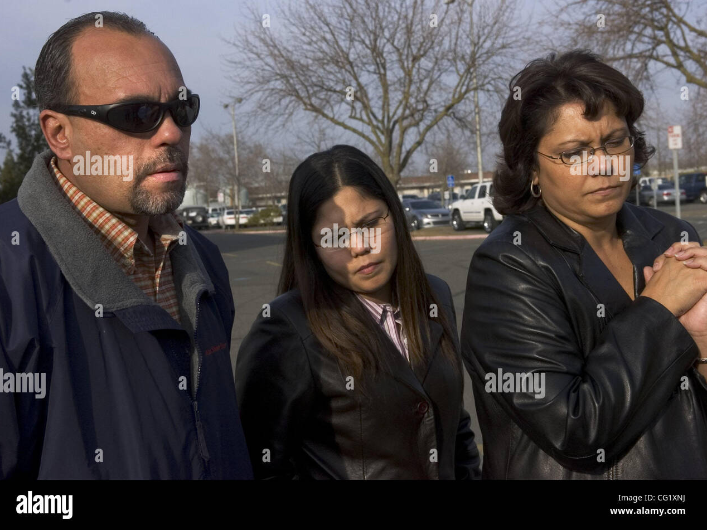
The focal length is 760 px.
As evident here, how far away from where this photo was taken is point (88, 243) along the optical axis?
1769 millimetres

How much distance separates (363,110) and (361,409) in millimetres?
24379

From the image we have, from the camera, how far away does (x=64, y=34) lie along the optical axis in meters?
1.90

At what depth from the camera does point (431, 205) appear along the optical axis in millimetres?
32356

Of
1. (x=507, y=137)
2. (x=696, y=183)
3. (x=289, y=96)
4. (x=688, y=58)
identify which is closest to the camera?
(x=507, y=137)

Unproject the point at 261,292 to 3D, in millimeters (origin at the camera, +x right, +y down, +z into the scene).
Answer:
(-1589, 473, 13088)

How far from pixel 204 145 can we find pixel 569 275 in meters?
61.1

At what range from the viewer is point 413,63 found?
981 inches

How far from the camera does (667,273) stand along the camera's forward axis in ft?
6.53

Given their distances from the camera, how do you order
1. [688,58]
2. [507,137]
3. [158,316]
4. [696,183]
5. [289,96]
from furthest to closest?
[696,183] > [289,96] > [688,58] > [507,137] > [158,316]

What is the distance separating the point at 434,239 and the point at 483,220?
3.66 m

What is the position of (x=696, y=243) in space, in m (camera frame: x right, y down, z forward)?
(0.98, -0.06, 2.17)

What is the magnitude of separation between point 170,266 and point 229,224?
47.5 meters

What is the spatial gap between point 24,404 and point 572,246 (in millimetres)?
1474

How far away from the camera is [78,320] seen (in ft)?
5.54

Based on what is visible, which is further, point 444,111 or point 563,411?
point 444,111

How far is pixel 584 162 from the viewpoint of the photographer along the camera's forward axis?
7.11 feet

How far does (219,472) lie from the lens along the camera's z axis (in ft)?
6.13

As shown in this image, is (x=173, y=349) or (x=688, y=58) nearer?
(x=173, y=349)

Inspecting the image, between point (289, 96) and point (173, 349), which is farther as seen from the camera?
point (289, 96)

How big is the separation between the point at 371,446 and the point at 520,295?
27.1 inches

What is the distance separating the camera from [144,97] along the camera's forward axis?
185 cm

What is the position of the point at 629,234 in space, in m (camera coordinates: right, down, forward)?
(0.86, -0.10, 2.35)
